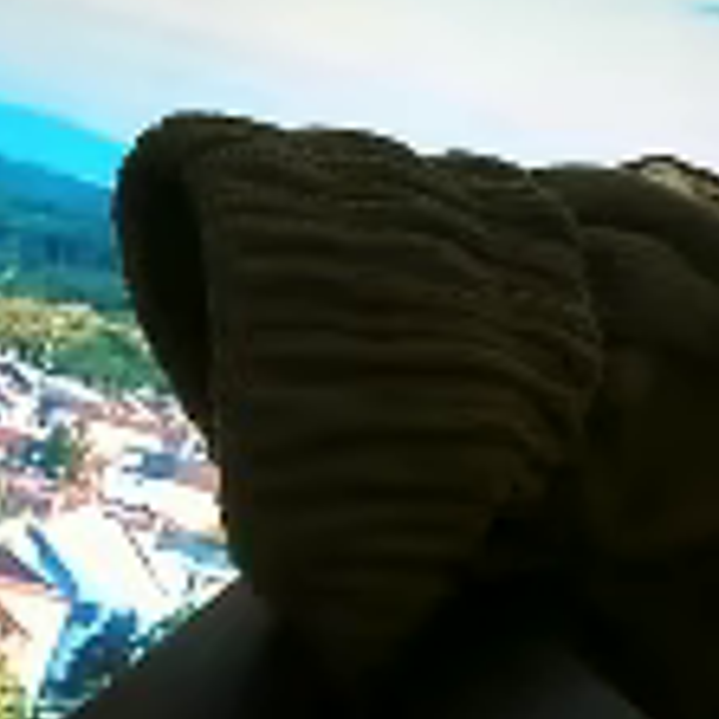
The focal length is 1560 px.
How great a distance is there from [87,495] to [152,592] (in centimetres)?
3.4

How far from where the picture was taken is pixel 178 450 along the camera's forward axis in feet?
1.380

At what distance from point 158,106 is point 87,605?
0.171 m

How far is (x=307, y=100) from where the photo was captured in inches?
19.36

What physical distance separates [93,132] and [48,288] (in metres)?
0.061

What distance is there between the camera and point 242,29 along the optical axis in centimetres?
50.9

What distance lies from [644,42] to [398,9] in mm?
81

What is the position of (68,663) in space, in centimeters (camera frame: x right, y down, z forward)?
(-7.2, 7.5, 38.6)

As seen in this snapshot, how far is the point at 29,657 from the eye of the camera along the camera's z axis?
0.387m

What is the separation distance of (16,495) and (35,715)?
2.43 inches

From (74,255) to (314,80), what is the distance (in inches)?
3.91

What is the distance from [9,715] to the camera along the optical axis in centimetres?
37.8

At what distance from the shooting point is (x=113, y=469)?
0.417 m

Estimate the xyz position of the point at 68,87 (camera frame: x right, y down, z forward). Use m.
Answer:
(-0.093, -0.087, 0.494)

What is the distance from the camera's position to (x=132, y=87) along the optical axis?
19.46 inches

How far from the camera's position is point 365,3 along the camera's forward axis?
516 mm

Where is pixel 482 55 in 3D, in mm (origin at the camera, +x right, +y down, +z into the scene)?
(40, -99, 504)

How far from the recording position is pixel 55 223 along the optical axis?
18.22 inches
